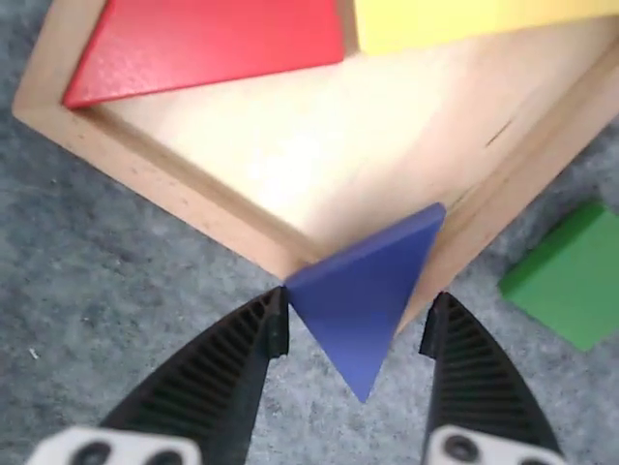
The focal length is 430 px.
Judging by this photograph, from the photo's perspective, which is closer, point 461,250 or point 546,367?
point 461,250

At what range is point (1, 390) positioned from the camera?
15.9 cm

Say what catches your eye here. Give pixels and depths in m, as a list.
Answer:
- violet triangle (363,292): 0.118 m
- red triangle (204,40): 0.105 m
- wooden tray (175,170): 0.119 m

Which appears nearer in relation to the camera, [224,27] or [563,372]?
[224,27]

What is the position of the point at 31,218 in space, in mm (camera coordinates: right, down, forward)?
(-86, -4, 132)

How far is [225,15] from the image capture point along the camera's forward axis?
10.2 centimetres

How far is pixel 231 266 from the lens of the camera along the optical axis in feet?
0.451

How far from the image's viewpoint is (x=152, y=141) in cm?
11.9

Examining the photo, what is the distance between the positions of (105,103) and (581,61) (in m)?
0.121

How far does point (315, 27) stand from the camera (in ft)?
0.335

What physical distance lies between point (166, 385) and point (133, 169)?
59mm

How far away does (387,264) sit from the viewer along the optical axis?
115mm

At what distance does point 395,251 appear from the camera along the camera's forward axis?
0.114m

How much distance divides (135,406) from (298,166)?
0.071 metres

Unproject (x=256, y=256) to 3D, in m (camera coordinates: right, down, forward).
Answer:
(-0.018, 0.007, 0.126)

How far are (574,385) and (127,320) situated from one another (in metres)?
0.156

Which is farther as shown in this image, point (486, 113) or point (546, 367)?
point (546, 367)

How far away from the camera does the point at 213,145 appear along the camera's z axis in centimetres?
12.0
